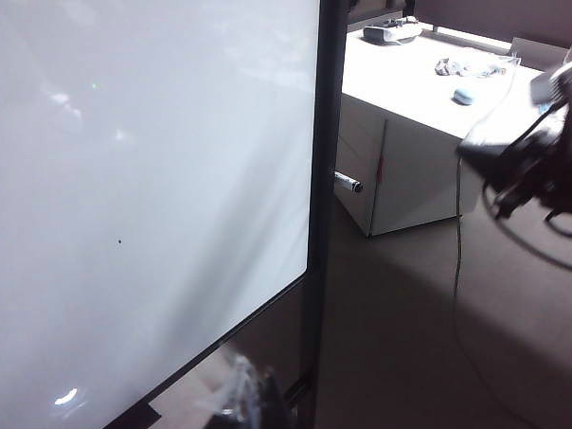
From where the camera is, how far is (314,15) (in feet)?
1.59

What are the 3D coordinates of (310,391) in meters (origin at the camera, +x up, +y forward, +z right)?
(-0.412, 1.004, 0.056)

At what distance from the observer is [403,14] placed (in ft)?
5.85

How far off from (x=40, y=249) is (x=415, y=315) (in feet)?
4.45

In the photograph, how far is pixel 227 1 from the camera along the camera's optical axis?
0.40 m

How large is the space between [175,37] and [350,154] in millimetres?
1504

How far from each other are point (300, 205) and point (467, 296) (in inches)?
46.48

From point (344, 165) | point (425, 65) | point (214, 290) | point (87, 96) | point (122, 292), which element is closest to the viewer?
point (87, 96)

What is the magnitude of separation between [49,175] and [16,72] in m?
0.08

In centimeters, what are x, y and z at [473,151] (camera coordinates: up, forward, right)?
(6.6, 44.7, 19.6)

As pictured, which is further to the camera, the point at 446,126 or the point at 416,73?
the point at 416,73

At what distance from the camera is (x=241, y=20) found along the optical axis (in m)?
0.41

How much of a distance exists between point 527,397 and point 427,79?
3.246 feet

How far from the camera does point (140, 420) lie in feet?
1.75

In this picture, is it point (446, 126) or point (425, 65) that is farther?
point (425, 65)

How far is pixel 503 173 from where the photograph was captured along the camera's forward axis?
16.50 inches

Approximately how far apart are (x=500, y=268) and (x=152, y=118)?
5.386ft

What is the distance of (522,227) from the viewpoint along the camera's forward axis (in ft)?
6.16

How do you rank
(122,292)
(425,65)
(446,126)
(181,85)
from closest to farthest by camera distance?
1. (181,85)
2. (122,292)
3. (446,126)
4. (425,65)

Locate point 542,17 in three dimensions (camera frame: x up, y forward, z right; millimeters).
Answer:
(620, 1333, 806)

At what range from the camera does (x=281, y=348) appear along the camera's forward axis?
1416 millimetres

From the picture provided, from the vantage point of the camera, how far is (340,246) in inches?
71.30

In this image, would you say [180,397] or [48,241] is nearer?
[48,241]
